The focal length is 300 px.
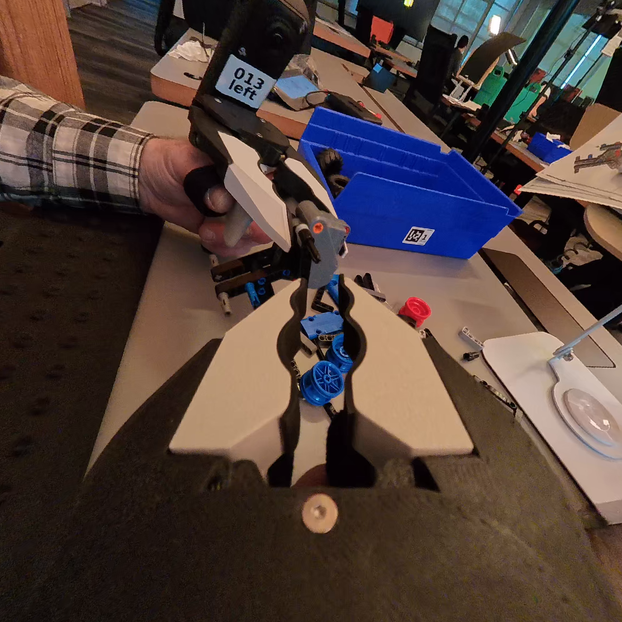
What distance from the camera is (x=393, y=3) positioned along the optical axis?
4.54 m

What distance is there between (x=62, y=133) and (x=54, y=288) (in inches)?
5.49

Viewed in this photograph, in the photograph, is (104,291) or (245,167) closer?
(245,167)

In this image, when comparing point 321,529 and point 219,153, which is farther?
point 219,153

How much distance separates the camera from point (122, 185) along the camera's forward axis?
0.28 meters

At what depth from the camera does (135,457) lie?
6.3cm

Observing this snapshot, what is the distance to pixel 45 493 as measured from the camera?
154 millimetres

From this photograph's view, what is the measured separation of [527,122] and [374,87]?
1617 millimetres

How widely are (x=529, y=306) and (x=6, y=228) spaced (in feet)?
2.38

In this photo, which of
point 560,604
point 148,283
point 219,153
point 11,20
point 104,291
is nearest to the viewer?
point 560,604

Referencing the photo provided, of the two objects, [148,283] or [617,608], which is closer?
[617,608]

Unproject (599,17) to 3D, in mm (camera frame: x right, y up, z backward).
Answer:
(1483, 1504, -1427)

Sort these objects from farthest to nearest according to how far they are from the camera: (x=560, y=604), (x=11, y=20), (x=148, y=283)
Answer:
(x=11, y=20), (x=148, y=283), (x=560, y=604)

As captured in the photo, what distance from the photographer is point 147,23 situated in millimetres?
3671

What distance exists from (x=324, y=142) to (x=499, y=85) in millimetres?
2936

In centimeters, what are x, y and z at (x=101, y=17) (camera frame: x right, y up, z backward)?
(-224.7, 319.4, -328.7)

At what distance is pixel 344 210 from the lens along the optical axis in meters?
0.36

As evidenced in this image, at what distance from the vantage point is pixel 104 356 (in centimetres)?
20.8

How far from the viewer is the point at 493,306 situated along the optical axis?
0.42m

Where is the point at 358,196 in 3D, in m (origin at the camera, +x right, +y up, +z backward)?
(0.058, 0.138, -0.348)

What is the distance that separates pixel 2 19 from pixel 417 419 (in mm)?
647

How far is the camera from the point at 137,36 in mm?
3242

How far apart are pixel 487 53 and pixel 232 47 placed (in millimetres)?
3266
